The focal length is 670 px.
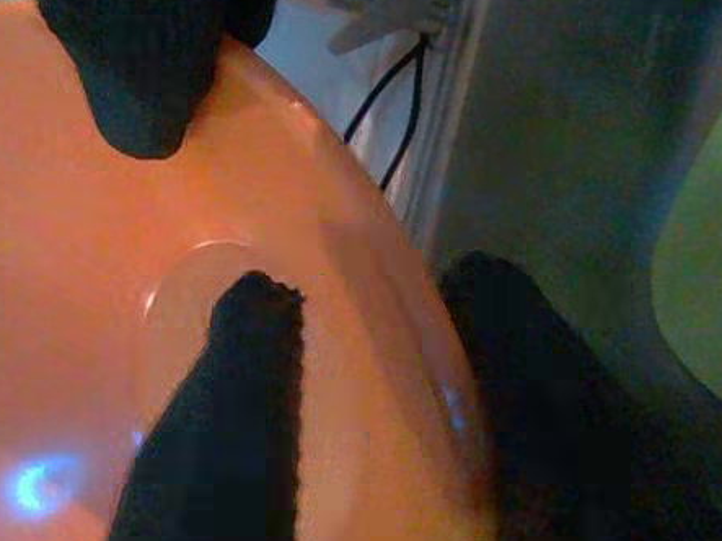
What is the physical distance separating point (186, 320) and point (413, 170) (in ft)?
0.92

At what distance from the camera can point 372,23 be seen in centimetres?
40.9

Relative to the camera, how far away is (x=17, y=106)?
0.561 feet

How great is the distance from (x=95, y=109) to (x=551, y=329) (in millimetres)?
89

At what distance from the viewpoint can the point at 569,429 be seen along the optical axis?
0.07m

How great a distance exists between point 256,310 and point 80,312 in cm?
14.9

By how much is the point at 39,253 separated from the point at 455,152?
272 mm

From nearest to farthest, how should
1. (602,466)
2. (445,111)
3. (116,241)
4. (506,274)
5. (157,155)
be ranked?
1. (602,466)
2. (506,274)
3. (157,155)
4. (116,241)
5. (445,111)

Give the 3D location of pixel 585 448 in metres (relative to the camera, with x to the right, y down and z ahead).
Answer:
(0.022, 0.017, 0.065)

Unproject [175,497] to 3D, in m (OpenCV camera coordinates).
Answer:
(-0.017, 0.021, 0.060)

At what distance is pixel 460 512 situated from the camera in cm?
7.4

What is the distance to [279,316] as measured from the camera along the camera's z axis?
8.5 centimetres

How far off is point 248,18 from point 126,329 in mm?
134

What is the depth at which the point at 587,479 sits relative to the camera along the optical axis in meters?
0.06

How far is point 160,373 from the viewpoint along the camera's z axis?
0.688 feet

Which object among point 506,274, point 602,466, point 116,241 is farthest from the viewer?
point 116,241

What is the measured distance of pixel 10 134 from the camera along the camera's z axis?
0.18 meters

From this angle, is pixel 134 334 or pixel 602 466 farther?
pixel 134 334

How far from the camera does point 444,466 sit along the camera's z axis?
2.90 inches

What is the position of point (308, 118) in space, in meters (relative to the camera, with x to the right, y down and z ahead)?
(-0.008, -0.024, 0.101)

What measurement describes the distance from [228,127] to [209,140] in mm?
14

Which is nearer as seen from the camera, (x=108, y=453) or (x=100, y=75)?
(x=100, y=75)
